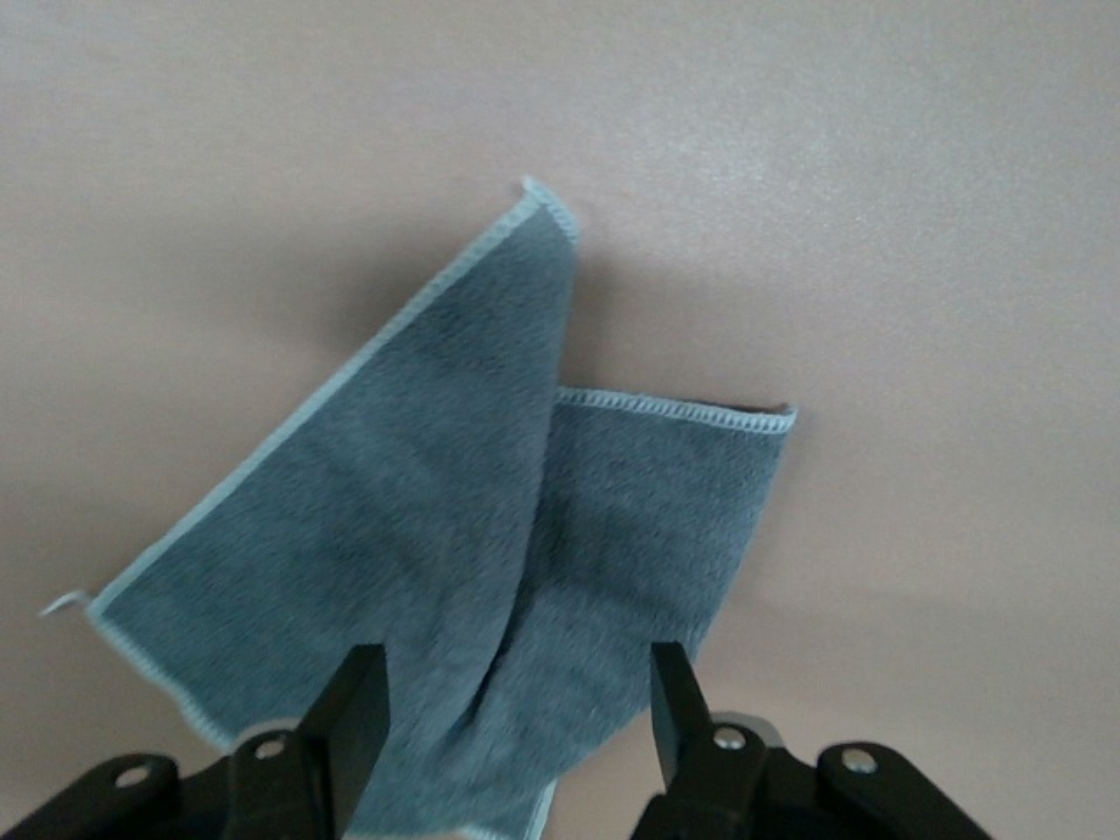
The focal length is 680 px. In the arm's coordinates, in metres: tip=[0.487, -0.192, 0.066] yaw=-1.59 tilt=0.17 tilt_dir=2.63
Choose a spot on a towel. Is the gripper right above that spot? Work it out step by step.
Towel: pixel (515, 529)
Spot straight below the gripper: (547, 539)
Offset right in the image ≈ -0.010 m
Offset up in the image ≈ 0.009 m
Image right, in the arm's axes = (cos(yaw), sin(yaw)) = (cos(-1.59), sin(-1.59)) = (-0.019, -1.000)
Image up, in the arm's axes = (-sin(yaw), cos(yaw)) = (1.000, -0.019)
Move = offset right × image right + offset up × image up = -0.010 × (-0.019, -1.000) + 0.009 × (1.000, -0.019) = (0.009, 0.010) m
New position = tip + move = (0.487, -0.192) + (0.009, 0.010) = (0.496, -0.182) m
Distance to move = √(0.009² + 0.010²) = 0.013 m
Lined up (within 0.02 m)? 0.013 < 0.02, so yes
